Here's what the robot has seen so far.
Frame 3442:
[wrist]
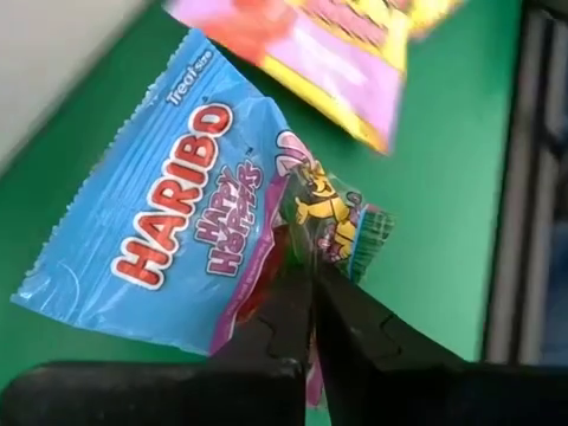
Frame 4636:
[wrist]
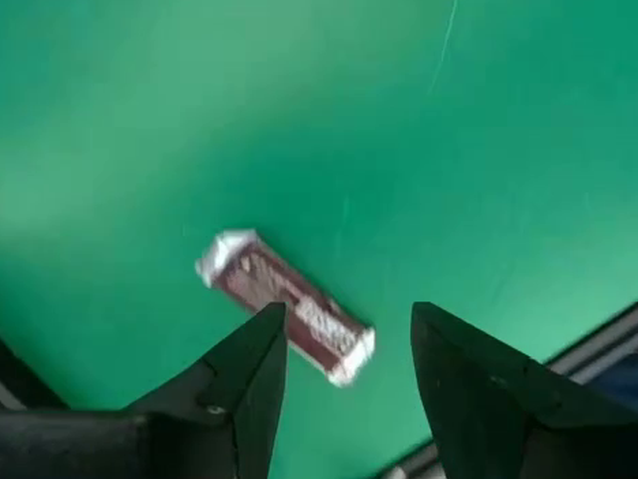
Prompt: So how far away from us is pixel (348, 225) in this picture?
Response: 0.201 metres

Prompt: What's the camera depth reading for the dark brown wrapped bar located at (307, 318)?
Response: 0.197 metres

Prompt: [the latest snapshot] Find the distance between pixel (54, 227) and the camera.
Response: 0.185 metres

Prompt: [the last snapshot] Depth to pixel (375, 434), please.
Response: 0.229 metres

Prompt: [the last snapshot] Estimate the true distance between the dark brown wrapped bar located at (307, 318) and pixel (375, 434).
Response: 0.081 metres

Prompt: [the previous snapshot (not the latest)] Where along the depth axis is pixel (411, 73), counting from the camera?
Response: 0.129 metres

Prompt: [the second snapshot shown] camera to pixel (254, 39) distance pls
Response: 0.178 metres

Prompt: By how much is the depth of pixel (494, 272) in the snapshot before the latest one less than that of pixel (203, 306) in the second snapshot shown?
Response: 0.071 metres

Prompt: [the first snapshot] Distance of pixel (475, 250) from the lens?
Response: 0.128 metres

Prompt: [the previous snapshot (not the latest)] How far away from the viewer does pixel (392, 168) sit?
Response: 0.123 metres

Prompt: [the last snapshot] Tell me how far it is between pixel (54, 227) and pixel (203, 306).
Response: 0.074 metres

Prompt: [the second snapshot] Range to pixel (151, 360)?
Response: 0.205 metres

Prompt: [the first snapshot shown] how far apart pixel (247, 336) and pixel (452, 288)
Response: 0.084 metres

